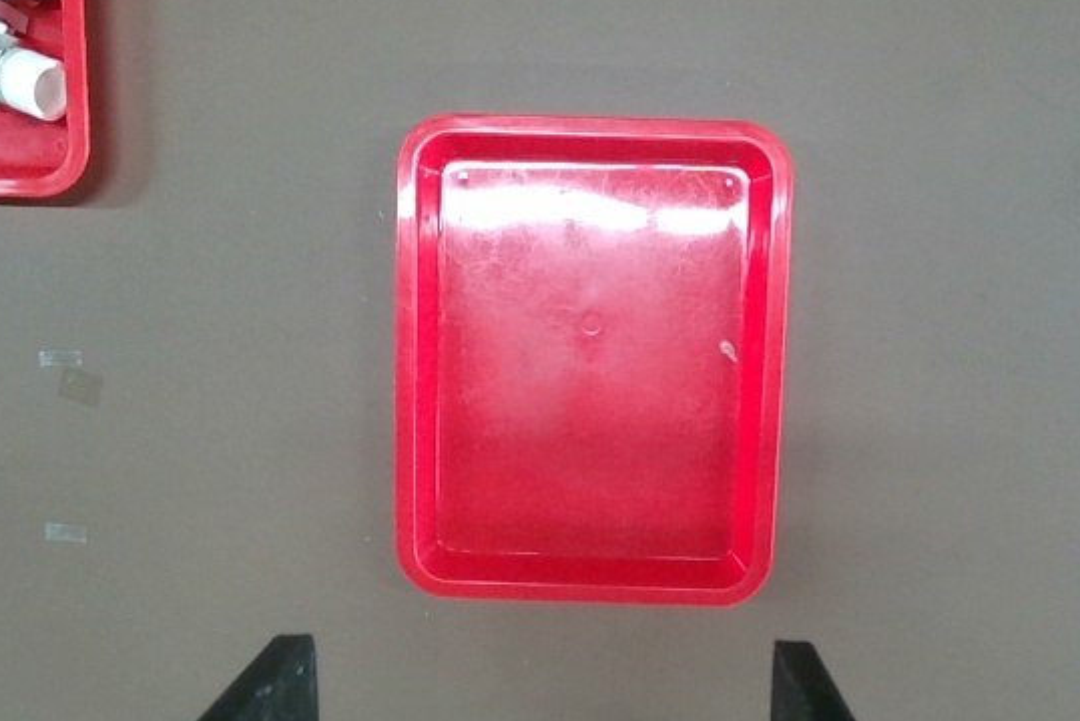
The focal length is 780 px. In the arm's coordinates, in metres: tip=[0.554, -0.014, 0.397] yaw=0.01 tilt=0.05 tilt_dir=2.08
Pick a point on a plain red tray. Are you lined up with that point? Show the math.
Plain red tray: at (595, 262)
Spot straight below the gripper: (596, 416)
Gap right in the image ≈ 0.000 m
Gap up in the image ≈ 0.111 m
Image right, in the arm's axes = (cos(yaw), sin(yaw)) = (cos(0.01), sin(0.01)) = (1.000, 0.010)
Image up, in the arm's axes = (-sin(yaw), cos(yaw)) = (-0.010, 1.000)
Move = gap right * image right + gap up * image up = 0.000 * (1.000, 0.010) + 0.111 * (-0.010, 1.000) = (-0.001, 0.111) m
Goal = tip + move = (0.554, -0.014) + (-0.001, 0.111) = (0.553, 0.097) m
Length of the move = sqrt((-0.001)^2 + 0.111^2) = 0.111 m
Lined up (within 0.02 m)? 0.111 >= 0.02, so no
